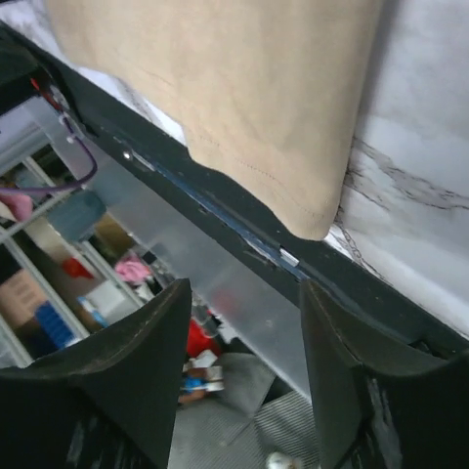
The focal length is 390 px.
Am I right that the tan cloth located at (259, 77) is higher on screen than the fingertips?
Yes.
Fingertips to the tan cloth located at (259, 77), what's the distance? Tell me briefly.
The tan cloth lies roughly 3.2 inches from the fingertips.
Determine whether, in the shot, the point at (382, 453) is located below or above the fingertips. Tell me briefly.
The point at (382, 453) appears below the fingertips in the shot.
